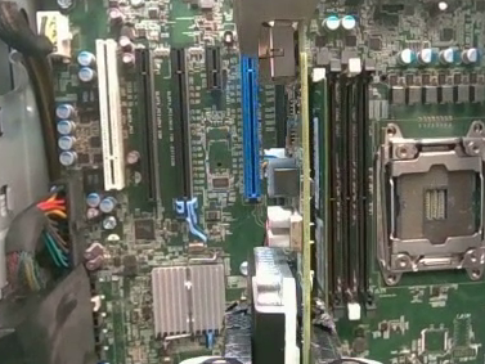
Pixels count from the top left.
The estimated depth of the gpu seen at column 276, row 309 from the camera is 124 millimetres.
The estimated depth of the motherboard seen at column 216, row 154 from the camera is 309 millimetres.
The estimated depth of the processor socket seen at column 431, row 196 from the camera is 316 millimetres.
The estimated depth of the spot at column 206, row 277 from the camera is 315 millimetres.
The estimated depth of the spot at column 141, row 4 from the camera is 295 millimetres.
The estimated depth of the spot at column 445, row 22 from the camera is 305 millimetres.
The depth of the spot at column 450, row 55 is 300 millimetres.
The image puts the spot at column 187, row 129 at a depth of 304 millimetres.
